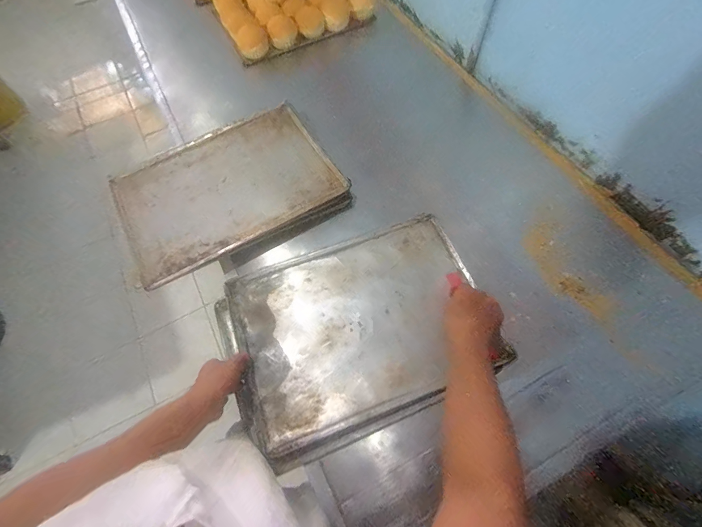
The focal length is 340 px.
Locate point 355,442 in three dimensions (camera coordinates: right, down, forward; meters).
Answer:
(0.007, 0.294, 0.565)

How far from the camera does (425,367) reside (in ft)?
1.912

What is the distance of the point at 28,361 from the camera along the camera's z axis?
1.612 metres

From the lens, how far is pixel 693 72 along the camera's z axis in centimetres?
58.4

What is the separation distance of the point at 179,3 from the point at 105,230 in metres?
1.416

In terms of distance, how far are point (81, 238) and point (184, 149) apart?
1.665 meters

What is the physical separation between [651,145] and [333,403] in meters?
0.777

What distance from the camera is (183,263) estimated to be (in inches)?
26.74

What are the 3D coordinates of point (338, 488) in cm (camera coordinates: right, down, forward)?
(-2.0, 35.4, 54.1)

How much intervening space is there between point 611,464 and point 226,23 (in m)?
1.401

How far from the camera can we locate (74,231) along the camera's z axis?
79.89 inches

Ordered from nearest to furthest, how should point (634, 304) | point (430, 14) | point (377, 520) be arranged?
1. point (377, 520)
2. point (634, 304)
3. point (430, 14)

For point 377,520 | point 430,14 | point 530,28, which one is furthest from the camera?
point 430,14

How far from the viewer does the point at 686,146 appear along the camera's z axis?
0.625 m

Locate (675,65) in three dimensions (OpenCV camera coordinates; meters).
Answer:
(0.573, -0.349, 0.605)

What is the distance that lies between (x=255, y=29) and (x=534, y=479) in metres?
1.287

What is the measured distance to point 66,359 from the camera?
165.4 cm

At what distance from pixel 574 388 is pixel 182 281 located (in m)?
1.763

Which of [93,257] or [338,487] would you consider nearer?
[338,487]

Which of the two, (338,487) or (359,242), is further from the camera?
(359,242)

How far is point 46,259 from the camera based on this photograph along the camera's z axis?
189.3 centimetres

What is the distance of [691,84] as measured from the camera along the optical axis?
59.3cm
